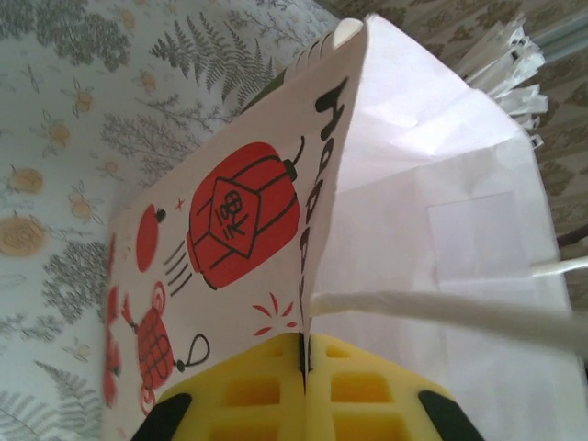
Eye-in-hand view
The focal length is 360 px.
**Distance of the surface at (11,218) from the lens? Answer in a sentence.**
I'd estimate 23.9cm.

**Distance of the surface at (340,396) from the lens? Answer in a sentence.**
I'd estimate 7.2cm.

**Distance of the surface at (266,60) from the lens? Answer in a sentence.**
I'd estimate 43.6cm.

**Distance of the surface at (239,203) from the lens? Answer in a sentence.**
I'd estimate 12.9cm.

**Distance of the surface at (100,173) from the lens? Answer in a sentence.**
I'd estimate 28.3cm.

